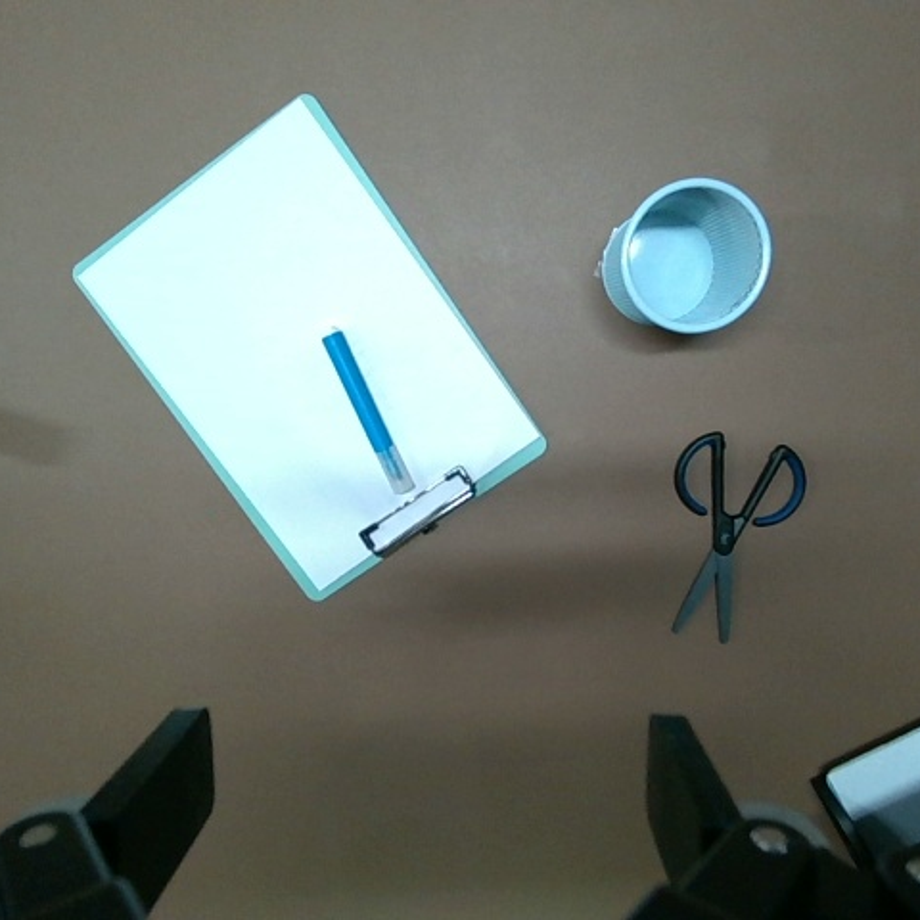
Not the length, the width: how wide is the clipboard?
a. 0.036 m
b. 0.312 m
c. 0.074 m
d. 0.151 m
b
